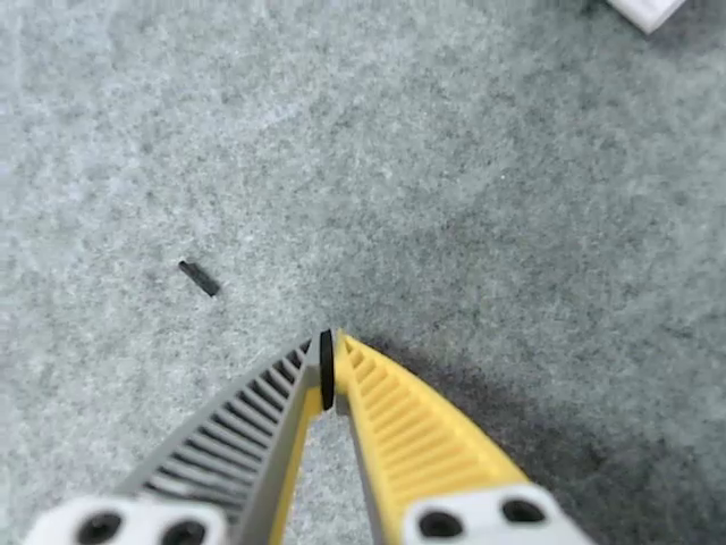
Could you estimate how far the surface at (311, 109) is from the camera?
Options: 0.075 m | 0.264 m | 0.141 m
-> 0.141 m
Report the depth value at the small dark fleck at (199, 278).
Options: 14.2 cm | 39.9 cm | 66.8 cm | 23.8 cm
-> 14.2 cm
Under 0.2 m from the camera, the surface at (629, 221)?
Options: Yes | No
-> Yes
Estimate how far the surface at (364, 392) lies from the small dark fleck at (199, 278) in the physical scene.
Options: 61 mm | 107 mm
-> 61 mm
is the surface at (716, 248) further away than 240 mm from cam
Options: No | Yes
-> No
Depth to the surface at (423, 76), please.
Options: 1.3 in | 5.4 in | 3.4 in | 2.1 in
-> 5.4 in
